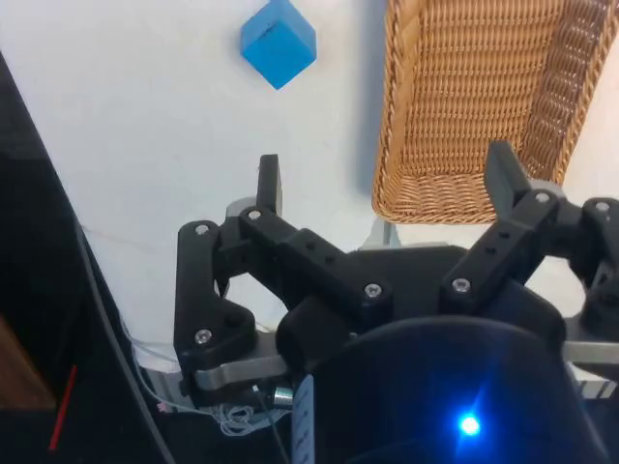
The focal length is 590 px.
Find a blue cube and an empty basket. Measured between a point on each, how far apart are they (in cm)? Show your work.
Blue cube: pixel (278, 43), depth ≈ 50.6 cm
Empty basket: pixel (483, 97), depth ≈ 59.2 cm
Gap across the image ≈ 20.2 cm
Depth gap = 59.2 − 50.6 = 8.6 cm
Total distance = √(gap across the image² + depth gap²) = √(20.2² + 8.6²) = 22.0 cm
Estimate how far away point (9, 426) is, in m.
1.736
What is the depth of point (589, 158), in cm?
66.2
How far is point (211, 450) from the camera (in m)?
1.085
